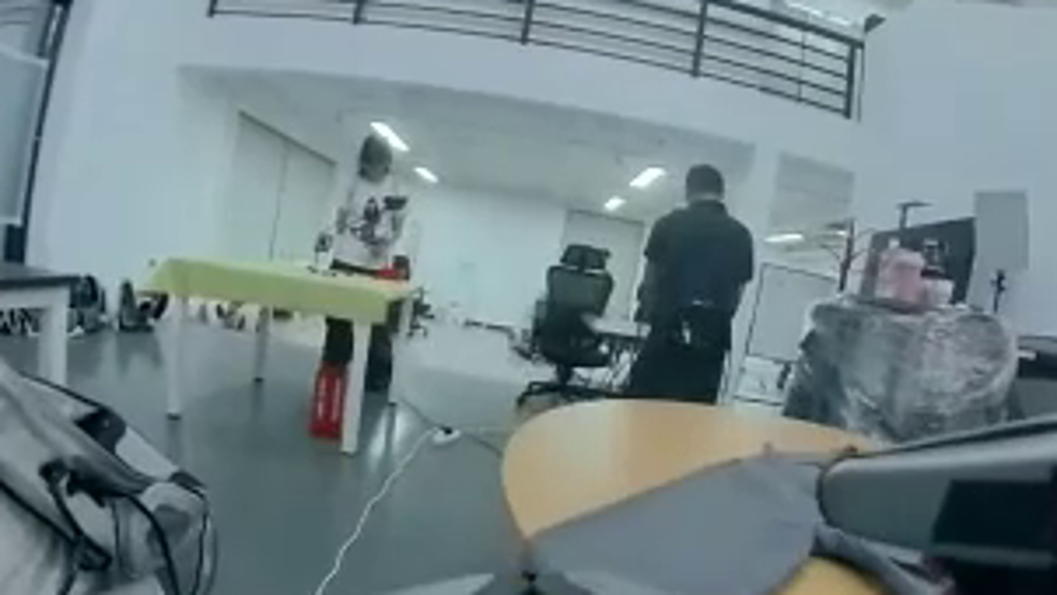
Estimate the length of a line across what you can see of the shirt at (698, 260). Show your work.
Actual span ≈ 40.6 cm
Endpoints: (649, 260), (750, 260)
Span in pixels = 750 − 649 = 101 px
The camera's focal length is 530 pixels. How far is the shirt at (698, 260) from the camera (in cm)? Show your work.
Distance = focal length × actual span ÷ span in pixels = 530 × 40.6 ÷ 101 = 213.0 cm
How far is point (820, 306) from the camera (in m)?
1.768
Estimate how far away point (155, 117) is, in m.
4.077
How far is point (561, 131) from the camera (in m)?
4.924
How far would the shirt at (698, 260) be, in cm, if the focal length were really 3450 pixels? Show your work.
Distance = focal length × actual span ÷ span in pixels = 3450 × 40.6 ÷ 101 = 1386.8 cm
